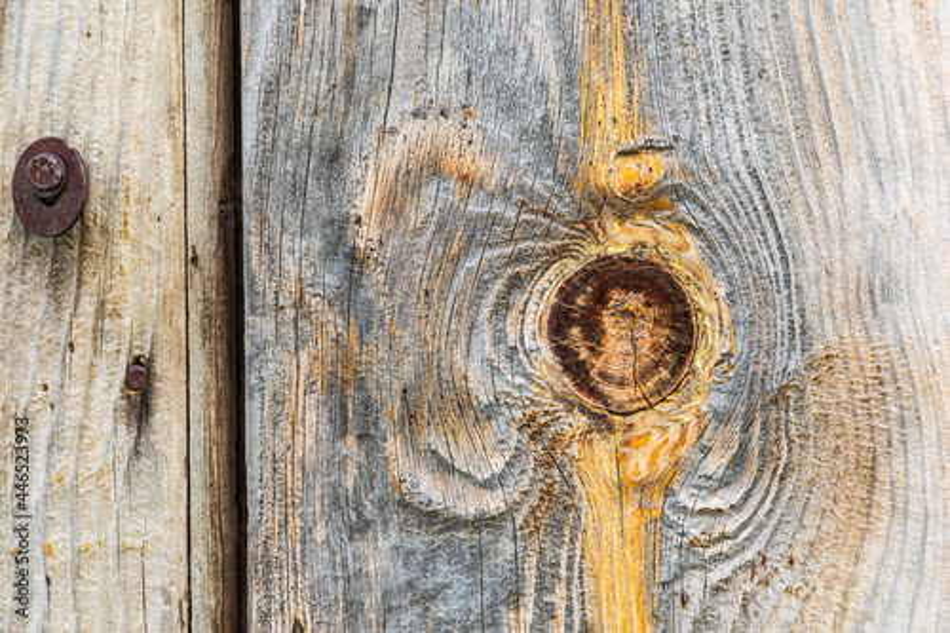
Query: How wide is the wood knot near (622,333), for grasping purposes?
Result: Roughly 3.8 centimetres.
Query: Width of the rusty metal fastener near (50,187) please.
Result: Roughly 1.9 centimetres.
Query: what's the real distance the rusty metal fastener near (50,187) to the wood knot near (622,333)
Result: Roughly 15.6 centimetres.
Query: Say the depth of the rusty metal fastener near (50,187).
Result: Roughly 23.0 centimetres.
